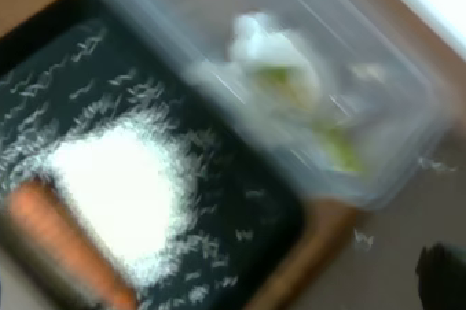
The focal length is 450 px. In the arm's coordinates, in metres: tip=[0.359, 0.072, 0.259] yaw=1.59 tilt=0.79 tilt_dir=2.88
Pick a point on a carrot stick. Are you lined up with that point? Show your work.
Carrot stick: at (41, 216)
Where the gripper would land, going straight down: (110, 252)
Gap right in the image ≈ -0.052 m
Gap up in the image ≈ 0.025 m
Image right, in the arm's axes = (cos(yaw), sin(yaw)) = (cos(1.59), sin(1.59)) = (-0.019, 1.000)
Image up, in the arm's axes = (-sin(yaw), cos(yaw)) = (-1.000, -0.019)
Move = gap right · image right + gap up · image up = -0.052 · (-0.019, 1.000) + 0.025 · (-1.000, -0.019) = (-0.024, -0.052) m
Goal = tip + move = (0.359, 0.072) + (-0.024, -0.052) = (0.335, 0.020) m
Length of the move = √((-0.024)² + (-0.052)²) = 0.057 m
Lined up (within 0.02 m)? 0.057 ≥ 0.02, so no
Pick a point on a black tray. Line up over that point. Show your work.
Black tray: at (7, 95)
Where the gripper would land, going straight down: (110, 252)
Gap right in the image ≈ -0.090 m
Gap up in the image ≈ 0.122 m
Image right, in the arm's axes = (cos(yaw), sin(yaw)) = (cos(1.59), sin(1.59)) = (-0.019, 1.000)
Image up, in the arm's axes = (-sin(yaw), cos(yaw)) = (-1.000, -0.019)
Move = gap right · image right + gap up · image up = -0.090 · (-0.019, 1.000) + 0.122 · (-1.000, -0.019) = (-0.120, -0.092) m
Goal = tip + move = (0.359, 0.072) + (-0.120, -0.092) = (0.239, -0.020) m
Length of the move = √((-0.120)² + (-0.092)²) = 0.151 m
Lined up before the move (within 0.02 m)? 0.151 ≥ 0.02, so no
